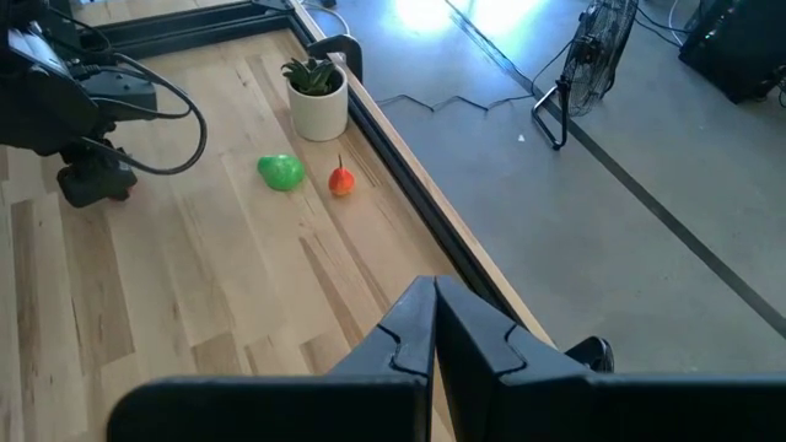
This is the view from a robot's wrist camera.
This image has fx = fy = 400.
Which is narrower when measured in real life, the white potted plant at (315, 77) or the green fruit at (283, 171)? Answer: green fruit
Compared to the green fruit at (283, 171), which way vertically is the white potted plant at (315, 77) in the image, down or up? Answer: up
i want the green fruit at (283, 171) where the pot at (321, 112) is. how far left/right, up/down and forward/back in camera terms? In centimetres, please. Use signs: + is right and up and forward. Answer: 4.3, 7.6, 1.6
